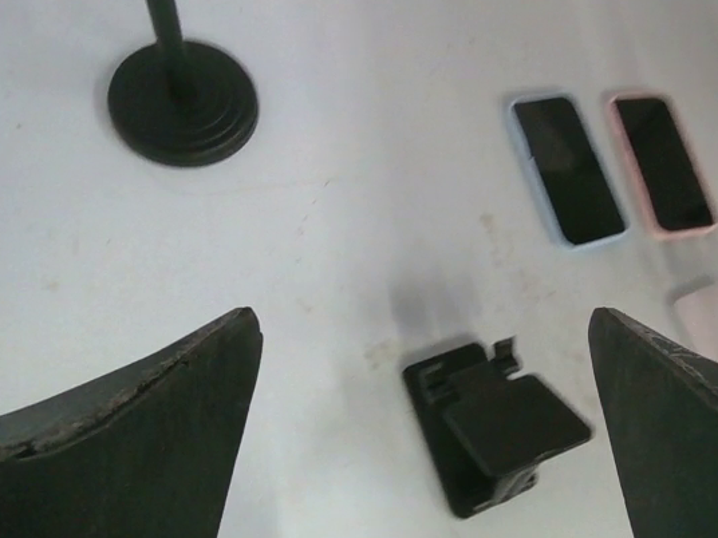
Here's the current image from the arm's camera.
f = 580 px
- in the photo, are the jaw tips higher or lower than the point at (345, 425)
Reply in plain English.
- In the photo, the jaw tips appear higher than the point at (345, 425).
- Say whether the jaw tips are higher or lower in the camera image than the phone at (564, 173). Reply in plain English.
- In the camera image, the jaw tips appear lower than the phone at (564, 173).
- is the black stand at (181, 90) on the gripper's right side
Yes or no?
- No.
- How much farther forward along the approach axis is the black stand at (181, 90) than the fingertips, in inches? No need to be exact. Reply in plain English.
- Approximately 11 inches.
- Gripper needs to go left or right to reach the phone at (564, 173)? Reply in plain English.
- That's right.
